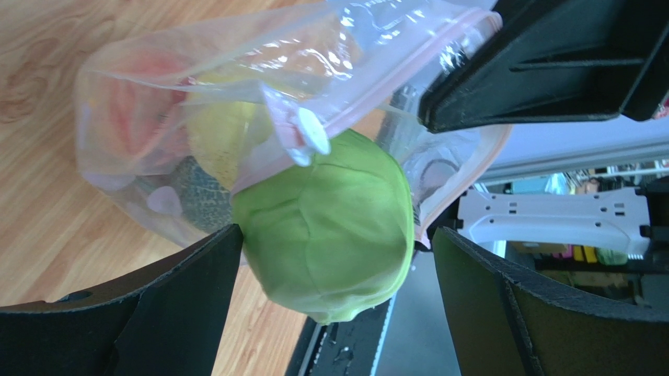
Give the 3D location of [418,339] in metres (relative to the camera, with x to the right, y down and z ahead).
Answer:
(0.146, 0.273, 0.622)

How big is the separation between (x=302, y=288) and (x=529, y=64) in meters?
0.124

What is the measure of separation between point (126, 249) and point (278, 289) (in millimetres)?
234

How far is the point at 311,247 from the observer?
13.7 cm

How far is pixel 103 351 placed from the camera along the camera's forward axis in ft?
0.202

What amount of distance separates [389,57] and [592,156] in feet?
2.500

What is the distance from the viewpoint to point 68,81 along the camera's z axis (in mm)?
287

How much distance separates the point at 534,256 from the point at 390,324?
12.736 feet

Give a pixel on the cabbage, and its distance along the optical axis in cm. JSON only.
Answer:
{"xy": [326, 235], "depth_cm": 13.7}

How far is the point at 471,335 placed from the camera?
0.105 m

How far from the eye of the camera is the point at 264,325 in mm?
399

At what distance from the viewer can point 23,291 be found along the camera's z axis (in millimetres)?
253

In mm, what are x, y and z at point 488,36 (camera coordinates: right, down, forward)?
(55, -57, 124)

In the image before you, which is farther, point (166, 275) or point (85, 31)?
point (85, 31)

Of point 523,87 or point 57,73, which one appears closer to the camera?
point 523,87

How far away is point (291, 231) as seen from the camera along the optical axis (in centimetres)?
13.9

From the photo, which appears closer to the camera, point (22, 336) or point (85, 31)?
point (22, 336)

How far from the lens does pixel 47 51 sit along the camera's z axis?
11.00 inches
